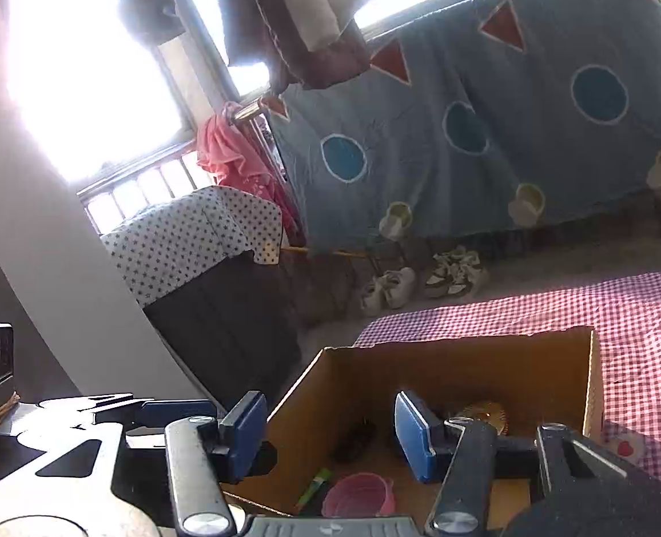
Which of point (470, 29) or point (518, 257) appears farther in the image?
point (518, 257)

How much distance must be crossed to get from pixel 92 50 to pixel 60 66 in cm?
19.5

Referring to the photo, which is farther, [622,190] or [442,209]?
[442,209]

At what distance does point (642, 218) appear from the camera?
1249 mm

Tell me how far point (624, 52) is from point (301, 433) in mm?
1402

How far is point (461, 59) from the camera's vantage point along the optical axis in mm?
1284

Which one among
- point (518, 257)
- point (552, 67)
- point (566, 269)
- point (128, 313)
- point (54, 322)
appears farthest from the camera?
point (518, 257)

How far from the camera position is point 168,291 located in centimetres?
115.3

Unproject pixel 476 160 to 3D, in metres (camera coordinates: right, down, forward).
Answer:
(0.517, -0.390, 1.435)

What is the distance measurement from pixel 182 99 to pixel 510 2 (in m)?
1.607

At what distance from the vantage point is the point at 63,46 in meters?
1.493

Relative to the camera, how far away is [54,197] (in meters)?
0.879

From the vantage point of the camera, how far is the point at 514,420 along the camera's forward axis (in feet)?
1.231

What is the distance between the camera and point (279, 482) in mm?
383

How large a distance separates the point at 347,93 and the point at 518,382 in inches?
56.36

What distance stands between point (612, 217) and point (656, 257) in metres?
0.238

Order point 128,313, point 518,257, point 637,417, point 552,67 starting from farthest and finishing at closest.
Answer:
point 518,257, point 552,67, point 128,313, point 637,417

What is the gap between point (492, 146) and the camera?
4.536ft

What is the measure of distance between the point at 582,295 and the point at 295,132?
1.471 meters

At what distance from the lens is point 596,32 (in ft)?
3.292

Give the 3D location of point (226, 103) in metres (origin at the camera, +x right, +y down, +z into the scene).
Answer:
(-0.496, -0.800, 1.919)

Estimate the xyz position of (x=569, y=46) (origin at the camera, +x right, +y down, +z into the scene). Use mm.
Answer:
(752, -724, 1078)

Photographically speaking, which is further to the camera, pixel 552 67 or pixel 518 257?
pixel 518 257
